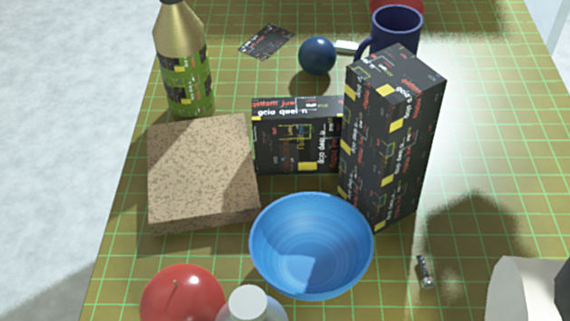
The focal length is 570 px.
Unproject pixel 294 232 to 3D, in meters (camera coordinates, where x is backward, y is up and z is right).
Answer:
(-0.642, -0.080, 0.011)

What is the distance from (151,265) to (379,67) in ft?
1.065

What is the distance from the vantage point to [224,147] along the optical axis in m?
0.712

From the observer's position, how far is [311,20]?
36.94 inches

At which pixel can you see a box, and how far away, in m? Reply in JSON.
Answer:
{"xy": [200, 175], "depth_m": 0.682}

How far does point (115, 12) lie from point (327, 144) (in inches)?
89.16

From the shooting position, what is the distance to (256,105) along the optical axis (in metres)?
0.655

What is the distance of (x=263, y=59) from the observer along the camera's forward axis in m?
0.870

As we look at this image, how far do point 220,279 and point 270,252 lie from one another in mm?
62

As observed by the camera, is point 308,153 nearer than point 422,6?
Yes

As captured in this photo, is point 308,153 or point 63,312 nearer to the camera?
point 308,153

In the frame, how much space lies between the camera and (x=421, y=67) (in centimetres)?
53.6

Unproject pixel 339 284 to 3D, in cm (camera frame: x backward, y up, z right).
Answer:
(-59.5, -12.9, 5.6)

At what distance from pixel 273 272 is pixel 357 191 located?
5.08 inches

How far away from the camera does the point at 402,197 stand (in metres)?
0.626

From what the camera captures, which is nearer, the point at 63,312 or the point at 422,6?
the point at 422,6

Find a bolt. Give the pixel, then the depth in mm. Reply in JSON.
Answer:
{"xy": [427, 279], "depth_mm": 592}

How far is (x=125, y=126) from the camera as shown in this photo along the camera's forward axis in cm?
213.4

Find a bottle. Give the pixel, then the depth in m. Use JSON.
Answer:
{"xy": [183, 56], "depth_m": 0.693}

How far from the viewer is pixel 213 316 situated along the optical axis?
527 millimetres
